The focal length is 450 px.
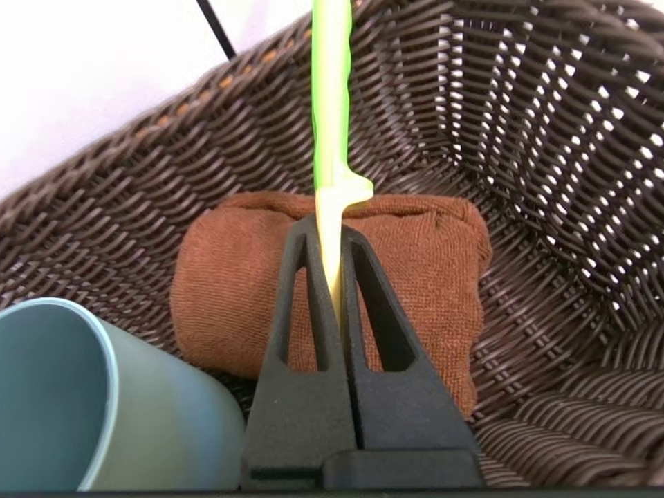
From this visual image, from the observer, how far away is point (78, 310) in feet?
0.411

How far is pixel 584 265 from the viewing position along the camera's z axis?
0.197 m

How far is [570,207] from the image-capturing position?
0.192m

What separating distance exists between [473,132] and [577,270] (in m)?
0.077

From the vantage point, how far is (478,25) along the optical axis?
0.187 meters

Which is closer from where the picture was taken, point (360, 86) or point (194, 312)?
point (194, 312)

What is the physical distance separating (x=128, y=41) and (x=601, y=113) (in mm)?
173

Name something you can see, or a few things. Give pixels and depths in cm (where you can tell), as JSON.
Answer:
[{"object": "folded brown cloth", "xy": [236, 276], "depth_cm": 17.1}, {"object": "blue-green cup", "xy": [50, 408], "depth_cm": 16.0}, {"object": "green-handled knife", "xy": [330, 110]}]

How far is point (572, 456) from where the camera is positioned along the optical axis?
123 mm

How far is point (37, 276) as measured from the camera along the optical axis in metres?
0.203

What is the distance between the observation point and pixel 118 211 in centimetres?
19.9

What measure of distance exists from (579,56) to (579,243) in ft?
0.248

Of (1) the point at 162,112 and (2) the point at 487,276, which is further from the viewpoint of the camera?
(2) the point at 487,276

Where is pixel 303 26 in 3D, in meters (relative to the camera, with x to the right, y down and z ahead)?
(-0.012, -0.094, 0.187)

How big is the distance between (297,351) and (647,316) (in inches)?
5.16

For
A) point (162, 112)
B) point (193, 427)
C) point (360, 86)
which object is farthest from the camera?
point (360, 86)

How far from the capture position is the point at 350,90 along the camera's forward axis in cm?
20.7

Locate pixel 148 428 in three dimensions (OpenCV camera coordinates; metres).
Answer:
(-0.052, 0.051, 0.120)
